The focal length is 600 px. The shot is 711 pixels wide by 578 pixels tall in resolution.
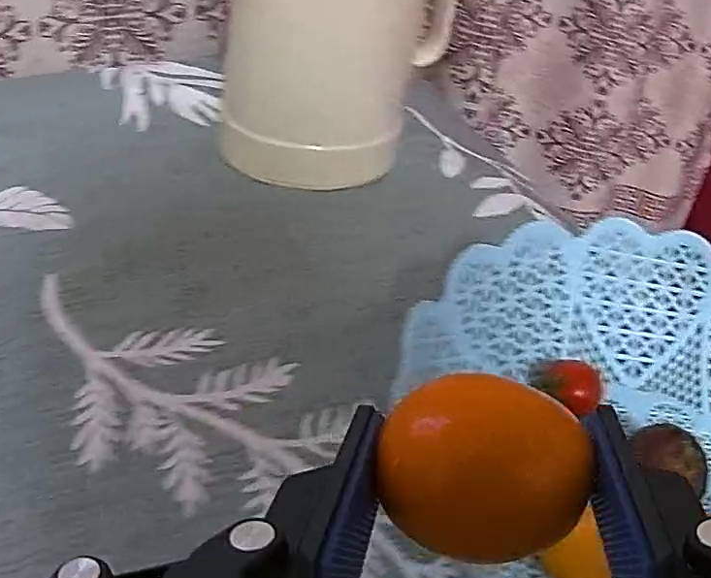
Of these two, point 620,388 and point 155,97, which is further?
point 155,97

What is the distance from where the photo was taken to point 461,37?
0.568 m

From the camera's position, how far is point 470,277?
9.14 inches

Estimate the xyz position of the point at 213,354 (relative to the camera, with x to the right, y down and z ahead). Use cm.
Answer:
(-6.2, 2.8, 25.2)

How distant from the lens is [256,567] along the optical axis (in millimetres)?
73

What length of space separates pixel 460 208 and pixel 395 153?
0.069m

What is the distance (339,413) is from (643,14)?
0.652 m

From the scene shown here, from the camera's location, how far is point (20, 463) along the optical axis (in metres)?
0.198

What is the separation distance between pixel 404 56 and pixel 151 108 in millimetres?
199

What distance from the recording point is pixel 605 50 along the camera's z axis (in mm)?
659

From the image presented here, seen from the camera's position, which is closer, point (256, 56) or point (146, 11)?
point (256, 56)

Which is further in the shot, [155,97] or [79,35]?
[79,35]

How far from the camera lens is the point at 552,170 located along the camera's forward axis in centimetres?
77.8

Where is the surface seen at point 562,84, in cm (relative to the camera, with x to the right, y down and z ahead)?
(25.9, -26.6, 70.6)

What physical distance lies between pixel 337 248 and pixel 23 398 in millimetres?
177

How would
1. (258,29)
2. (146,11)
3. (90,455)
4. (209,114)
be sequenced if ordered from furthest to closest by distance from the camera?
(146,11), (209,114), (258,29), (90,455)

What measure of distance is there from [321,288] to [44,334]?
13.7cm

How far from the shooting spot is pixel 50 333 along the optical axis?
0.810 ft

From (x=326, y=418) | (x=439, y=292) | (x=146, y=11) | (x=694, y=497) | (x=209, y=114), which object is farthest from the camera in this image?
(x=146, y=11)

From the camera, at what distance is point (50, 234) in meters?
0.296

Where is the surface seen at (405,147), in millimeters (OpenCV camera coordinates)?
(34, -99, 412)

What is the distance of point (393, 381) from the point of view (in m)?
0.251

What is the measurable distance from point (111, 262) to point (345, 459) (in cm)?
22.8
